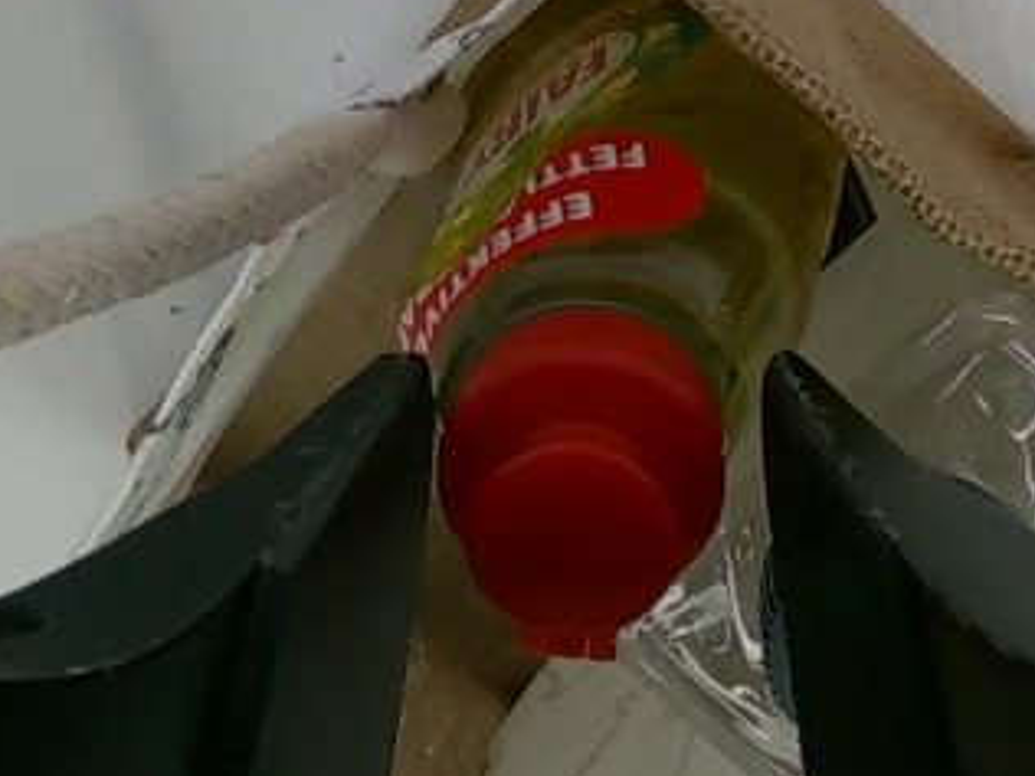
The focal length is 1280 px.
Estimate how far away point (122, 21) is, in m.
0.321
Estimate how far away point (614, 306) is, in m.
0.138
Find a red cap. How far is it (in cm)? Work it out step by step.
Location: (581, 446)
Opposite edges: (581, 309), (581, 656)
Size in the image = 656 - 309 = 347 px
Actual size: about 3.5 cm
Depth = focal length * actual size / size in the image = 1280 * 3.5 / 347 = 12.9 cm
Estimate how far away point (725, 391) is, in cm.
14.1
